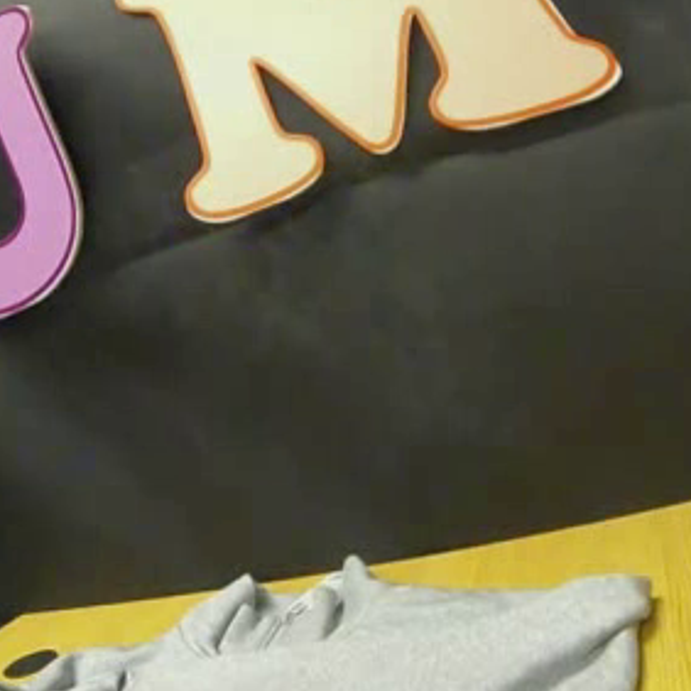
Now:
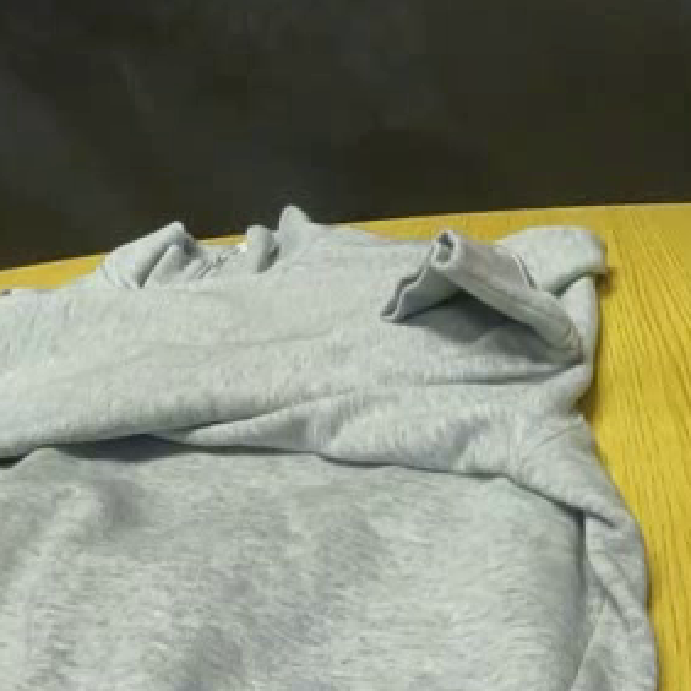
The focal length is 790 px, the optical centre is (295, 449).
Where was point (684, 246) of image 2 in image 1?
out of view
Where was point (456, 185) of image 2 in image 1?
[509, 508]
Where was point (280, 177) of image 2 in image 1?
[340, 517]
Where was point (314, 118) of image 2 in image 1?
[365, 458]
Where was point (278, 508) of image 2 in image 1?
out of view
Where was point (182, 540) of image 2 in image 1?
out of view
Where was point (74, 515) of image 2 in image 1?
out of view
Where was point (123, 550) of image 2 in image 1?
out of view
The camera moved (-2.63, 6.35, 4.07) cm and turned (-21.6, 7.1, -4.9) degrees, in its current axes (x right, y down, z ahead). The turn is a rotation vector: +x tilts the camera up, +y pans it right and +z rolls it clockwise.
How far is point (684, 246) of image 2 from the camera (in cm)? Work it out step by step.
In image 1: out of view, so can't triangulate
Depth ≈ 45.0 cm
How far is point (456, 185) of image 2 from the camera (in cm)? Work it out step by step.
In image 1: (509, 508)
Lens distortion: too large to triangulate
Depth ≈ 60.6 cm
